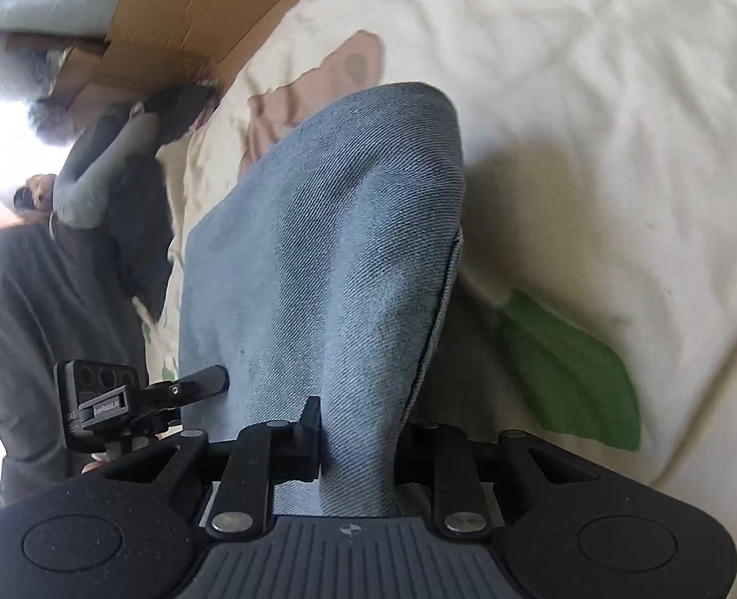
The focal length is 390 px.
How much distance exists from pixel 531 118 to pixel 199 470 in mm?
171

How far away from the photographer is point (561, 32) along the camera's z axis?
0.130 meters

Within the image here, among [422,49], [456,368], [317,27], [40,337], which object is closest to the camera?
[456,368]

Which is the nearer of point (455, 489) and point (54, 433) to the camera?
point (455, 489)

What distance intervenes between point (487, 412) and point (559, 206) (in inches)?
3.44

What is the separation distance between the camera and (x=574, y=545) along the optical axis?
0.150 ft

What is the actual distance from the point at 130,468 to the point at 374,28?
0.286m

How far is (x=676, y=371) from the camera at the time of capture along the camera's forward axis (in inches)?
3.75

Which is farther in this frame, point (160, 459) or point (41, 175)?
point (41, 175)

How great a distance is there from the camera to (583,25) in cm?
12.1

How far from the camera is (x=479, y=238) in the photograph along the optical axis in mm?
166

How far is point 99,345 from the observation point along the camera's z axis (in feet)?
2.160

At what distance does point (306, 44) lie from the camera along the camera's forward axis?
11.96 inches

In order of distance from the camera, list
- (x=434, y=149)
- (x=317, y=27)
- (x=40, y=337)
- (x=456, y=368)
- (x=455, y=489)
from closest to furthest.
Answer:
(x=455, y=489), (x=434, y=149), (x=456, y=368), (x=317, y=27), (x=40, y=337)

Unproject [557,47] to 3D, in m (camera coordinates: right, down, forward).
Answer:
(0.083, -0.110, 0.133)

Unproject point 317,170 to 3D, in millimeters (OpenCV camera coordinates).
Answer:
(-17, -44, 131)

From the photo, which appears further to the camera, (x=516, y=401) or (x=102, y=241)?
(x=102, y=241)

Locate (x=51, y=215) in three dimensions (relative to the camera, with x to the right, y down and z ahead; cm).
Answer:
(-58.9, -16.2, 55.1)

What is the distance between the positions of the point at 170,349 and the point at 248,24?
503 mm

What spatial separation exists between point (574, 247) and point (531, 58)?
9.0cm

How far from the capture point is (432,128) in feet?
0.364

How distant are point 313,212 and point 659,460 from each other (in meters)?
0.144

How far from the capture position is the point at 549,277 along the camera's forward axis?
13.9 cm
